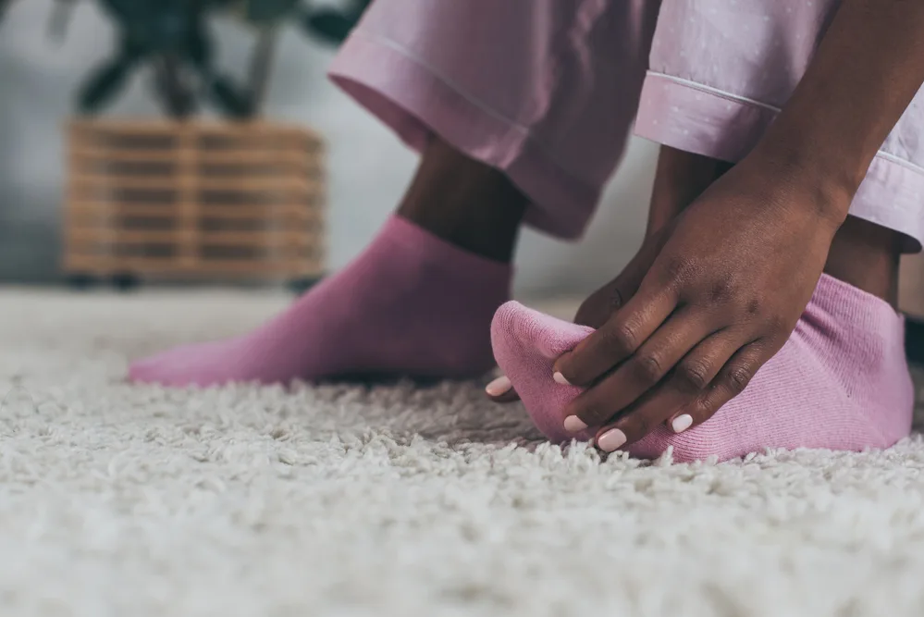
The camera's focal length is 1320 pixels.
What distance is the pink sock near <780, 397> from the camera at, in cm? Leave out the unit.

71.2

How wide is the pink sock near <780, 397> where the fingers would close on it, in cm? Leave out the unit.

10.7

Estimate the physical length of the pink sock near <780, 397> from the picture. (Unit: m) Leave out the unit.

0.220

